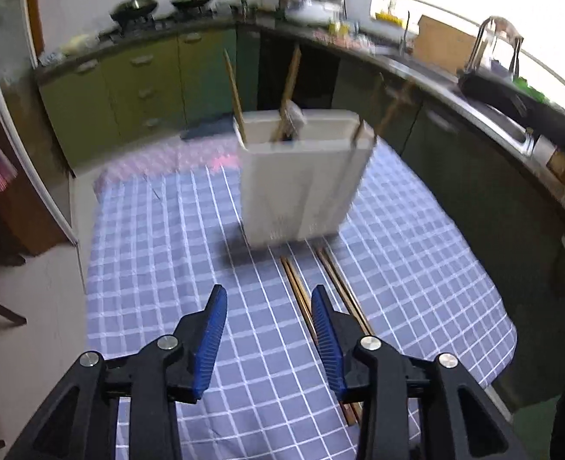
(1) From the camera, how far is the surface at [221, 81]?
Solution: approximately 159.0 centimeters
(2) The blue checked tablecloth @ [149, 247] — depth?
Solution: approximately 33.3 centimeters
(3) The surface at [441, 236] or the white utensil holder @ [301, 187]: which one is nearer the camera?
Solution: the white utensil holder @ [301, 187]
